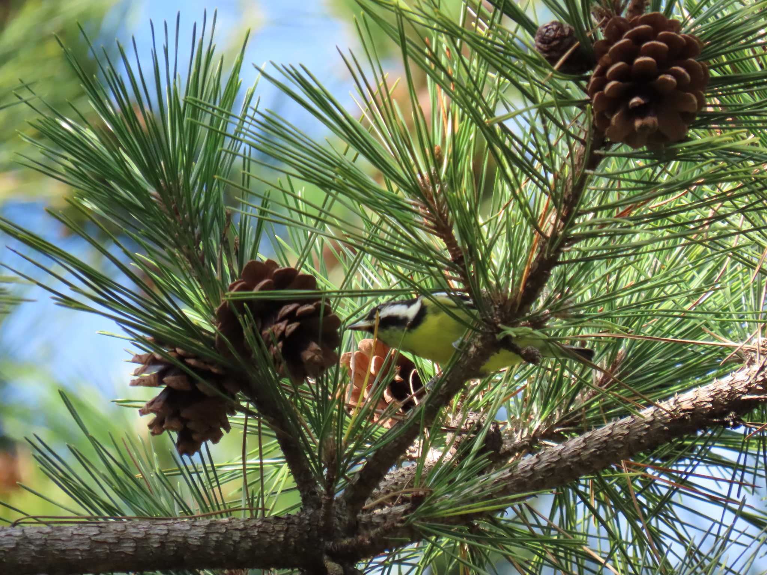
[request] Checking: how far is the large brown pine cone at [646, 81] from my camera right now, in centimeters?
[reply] 49.0 cm.
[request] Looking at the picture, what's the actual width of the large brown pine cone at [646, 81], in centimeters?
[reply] 4.9 cm.
